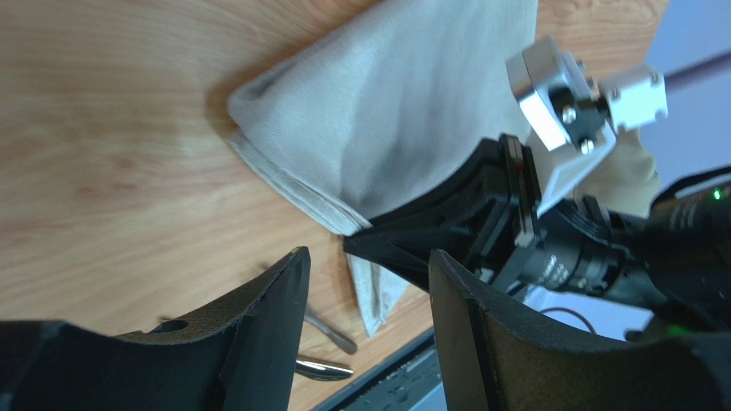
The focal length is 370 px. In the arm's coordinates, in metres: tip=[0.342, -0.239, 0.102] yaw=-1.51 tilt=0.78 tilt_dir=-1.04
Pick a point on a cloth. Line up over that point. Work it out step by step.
Cloth: at (364, 119)
Spot straight below the gripper: (263, 179)
Offset right in the picture ≈ 0.073 m
Offset up in the picture ≈ 0.020 m
Picture right, in the arm's axes = (cos(yaw), sin(yaw)) = (cos(-1.51), sin(-1.51)) = (0.061, -0.998)
Picture up, in the arm's axes = (-sin(yaw), cos(yaw)) = (0.998, 0.061)
Move = offset right × picture right + offset up × picture up = 0.073 × (0.061, -0.998) + 0.020 × (0.998, 0.061) = (0.024, -0.072) m
Target = tip + move = (0.342, -0.239) + (0.024, -0.072) = (0.366, -0.311) m
Distance to move = √(0.024² + (-0.072)²) = 0.076 m
Lined up to begin with (within 0.02 m)? 0.076 ≥ 0.02, so no
